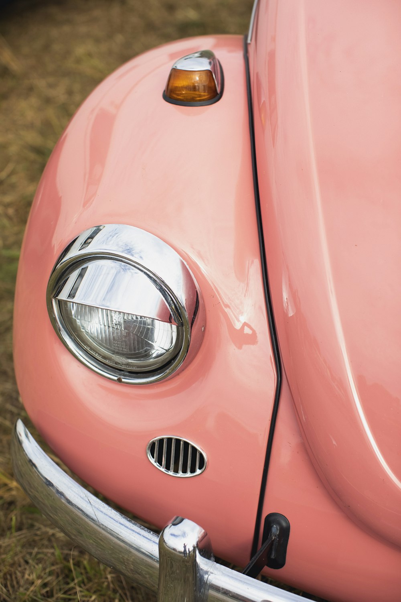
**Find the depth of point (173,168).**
About 115.7 cm

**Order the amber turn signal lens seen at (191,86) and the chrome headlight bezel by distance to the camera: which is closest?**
The chrome headlight bezel

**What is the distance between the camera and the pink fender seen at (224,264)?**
About 110.2 cm

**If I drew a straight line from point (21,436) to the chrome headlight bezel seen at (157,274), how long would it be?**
About 33.7 cm

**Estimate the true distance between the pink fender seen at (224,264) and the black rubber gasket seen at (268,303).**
About 8.1 cm

